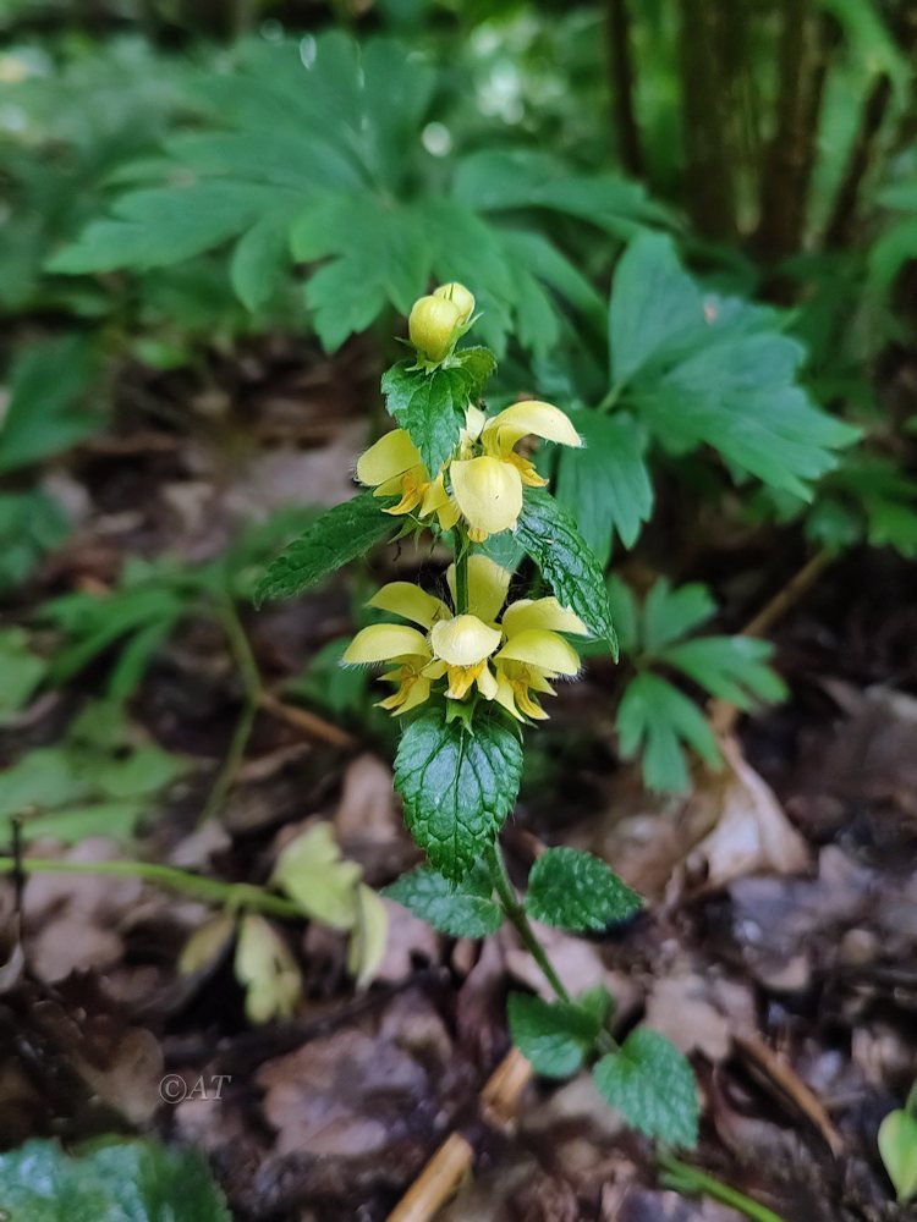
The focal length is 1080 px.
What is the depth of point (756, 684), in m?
0.375
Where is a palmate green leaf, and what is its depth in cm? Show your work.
Location: (714, 373)
Edges: (616, 278), (819, 475)
Span in the image = sqrt((819 - 616)**2 + (475 - 278)**2) = 283 px
Physical span ~ 8.9 cm
Depth = focal length * physical span / span in the image = 1080 * 8.9 / 283 = 34.0 cm
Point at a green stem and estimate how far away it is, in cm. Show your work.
Location: (243, 716)
Edges: (214, 816), (231, 599)
Span in the image = sqrt((231 - 214)**2 + (816 - 599)**2) = 218 px
Physical span ~ 8.9 cm
Depth = focal length * physical span / span in the image = 1080 * 8.9 / 218 = 44.1 cm
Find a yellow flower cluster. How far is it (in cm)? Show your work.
Location: (470, 643)
Edges: (352, 640), (575, 650)
Span in the image = sqrt((575 - 352)**2 + (650 - 640)**2) = 223 px
Physical span ~ 4.9 cm
Depth = focal length * physical span / span in the image = 1080 * 4.9 / 223 = 23.7 cm
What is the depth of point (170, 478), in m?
0.611
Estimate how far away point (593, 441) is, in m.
0.318
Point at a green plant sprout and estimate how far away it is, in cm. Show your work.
Location: (489, 687)
Edges: (416, 302), (636, 1127)
Span in the image = sqrt((636 - 416)**2 + (1127 - 302)**2) = 854 px
Physical span ~ 18.3 cm
Depth = focal length * physical span / span in the image = 1080 * 18.3 / 854 = 23.1 cm
